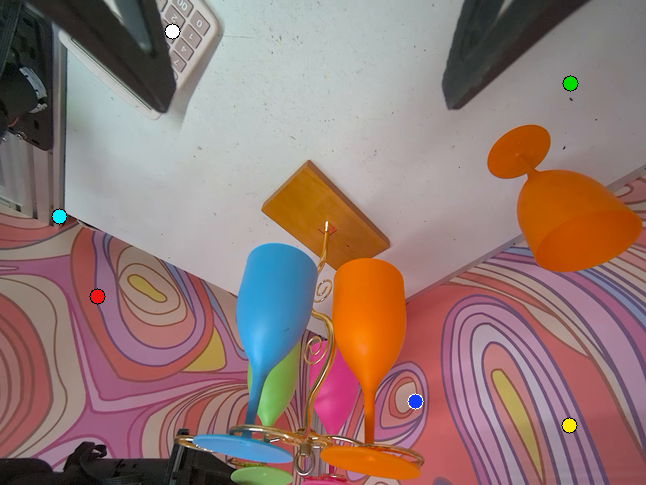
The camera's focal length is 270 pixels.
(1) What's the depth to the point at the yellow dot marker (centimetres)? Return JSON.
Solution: {"estimate_cm": 37.2}
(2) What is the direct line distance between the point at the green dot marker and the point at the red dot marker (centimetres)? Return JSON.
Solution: {"estimate_cm": 84.4}
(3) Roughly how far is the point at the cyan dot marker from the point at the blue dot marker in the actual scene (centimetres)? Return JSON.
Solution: {"estimate_cm": 81.9}
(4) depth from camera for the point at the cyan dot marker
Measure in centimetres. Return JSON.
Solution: {"estimate_cm": 54.5}
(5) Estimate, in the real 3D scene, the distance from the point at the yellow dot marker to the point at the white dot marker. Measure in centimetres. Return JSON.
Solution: {"estimate_cm": 68.2}
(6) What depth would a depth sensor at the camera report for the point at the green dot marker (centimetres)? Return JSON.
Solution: {"estimate_cm": 33.6}
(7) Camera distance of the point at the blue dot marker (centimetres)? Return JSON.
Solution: {"estimate_cm": 55.7}
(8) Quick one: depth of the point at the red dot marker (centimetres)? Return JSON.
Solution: {"estimate_cm": 54.8}
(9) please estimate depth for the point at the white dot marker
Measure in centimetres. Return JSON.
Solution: {"estimate_cm": 30.7}
